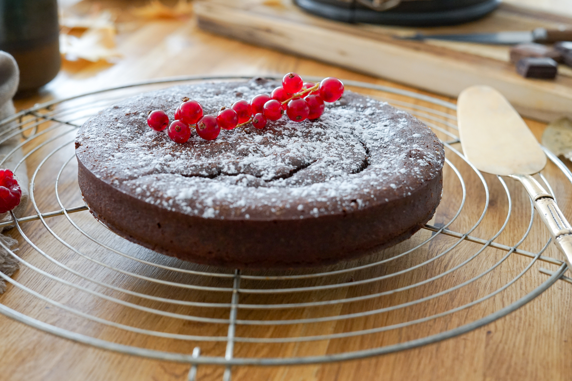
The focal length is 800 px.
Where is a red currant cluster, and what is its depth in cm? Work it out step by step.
Location: (250, 112)
Edges: (154, 129), (343, 90)
Size in pixels = √((343 − 154)² + (129 − 90)²) = 193 px
Real size ≈ 10.2 cm
Depth = focal length × real size / size in pixels = 800 × 10.2 / 193 = 42.3 cm
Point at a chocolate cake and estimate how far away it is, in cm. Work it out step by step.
Location: (261, 181)
Edges: (78, 175), (441, 184)
Size in pixels = √((441 − 78)² + (184 − 175)²) = 363 px
Real size ≈ 17.5 cm
Depth = focal length × real size / size in pixels = 800 × 17.5 / 363 = 38.6 cm
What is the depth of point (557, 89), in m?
0.558
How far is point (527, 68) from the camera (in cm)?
57.1
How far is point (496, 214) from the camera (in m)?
0.456
